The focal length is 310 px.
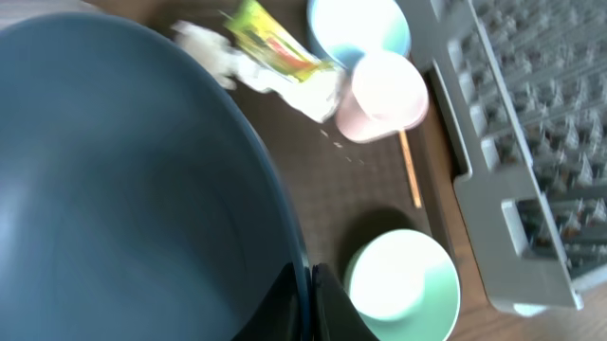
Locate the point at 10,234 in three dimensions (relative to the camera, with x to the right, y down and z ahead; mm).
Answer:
(-127, 27, 131)

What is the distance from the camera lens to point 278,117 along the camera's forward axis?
0.349 meters

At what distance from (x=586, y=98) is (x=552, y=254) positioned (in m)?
0.270

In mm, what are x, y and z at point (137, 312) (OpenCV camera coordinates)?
(-71, 60, 130)

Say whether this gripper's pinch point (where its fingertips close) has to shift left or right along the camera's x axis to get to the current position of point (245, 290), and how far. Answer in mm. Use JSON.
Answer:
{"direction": "left", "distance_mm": 22}

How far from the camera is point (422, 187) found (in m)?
0.377

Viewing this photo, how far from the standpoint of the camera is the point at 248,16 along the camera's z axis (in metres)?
0.345

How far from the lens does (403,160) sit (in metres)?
0.378

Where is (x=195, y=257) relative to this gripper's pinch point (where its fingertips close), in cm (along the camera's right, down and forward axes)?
(-4.4, 0.1, 3.0)

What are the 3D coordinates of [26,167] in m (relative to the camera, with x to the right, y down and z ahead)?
(-0.120, -0.002, 0.130)

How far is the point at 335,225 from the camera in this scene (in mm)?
339

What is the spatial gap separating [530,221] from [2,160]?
41.2cm

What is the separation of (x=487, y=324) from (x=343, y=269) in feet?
0.651

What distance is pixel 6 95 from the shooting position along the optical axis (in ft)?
0.382

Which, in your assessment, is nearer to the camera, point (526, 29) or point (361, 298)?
point (361, 298)

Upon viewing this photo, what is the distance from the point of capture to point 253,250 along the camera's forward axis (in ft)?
0.370

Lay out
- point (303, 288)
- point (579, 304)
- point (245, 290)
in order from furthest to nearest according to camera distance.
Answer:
point (579, 304) > point (245, 290) > point (303, 288)

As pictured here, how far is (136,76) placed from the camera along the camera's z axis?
0.361 feet

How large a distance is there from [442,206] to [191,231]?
333mm

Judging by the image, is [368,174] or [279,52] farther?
[368,174]

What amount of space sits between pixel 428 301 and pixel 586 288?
14.7 centimetres

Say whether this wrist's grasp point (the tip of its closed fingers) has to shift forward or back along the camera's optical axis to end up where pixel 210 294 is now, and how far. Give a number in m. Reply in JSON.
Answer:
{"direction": "forward", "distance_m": 0.028}

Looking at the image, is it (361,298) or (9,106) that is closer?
(9,106)

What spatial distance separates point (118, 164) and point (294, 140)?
0.229 m

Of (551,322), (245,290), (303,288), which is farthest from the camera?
(551,322)

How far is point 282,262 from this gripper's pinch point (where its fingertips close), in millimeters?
10

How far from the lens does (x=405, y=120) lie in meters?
0.292
